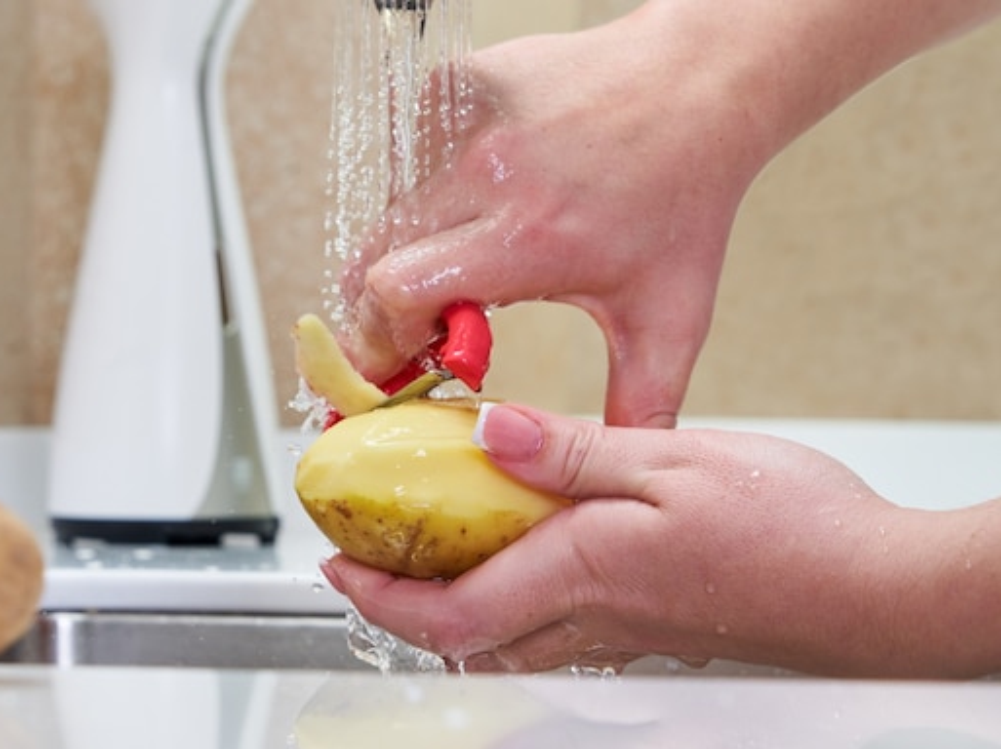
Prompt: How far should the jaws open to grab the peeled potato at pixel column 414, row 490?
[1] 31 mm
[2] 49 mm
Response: 2

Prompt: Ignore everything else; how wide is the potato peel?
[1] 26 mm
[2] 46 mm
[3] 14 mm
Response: 3

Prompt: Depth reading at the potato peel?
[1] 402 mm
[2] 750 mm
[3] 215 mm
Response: 2

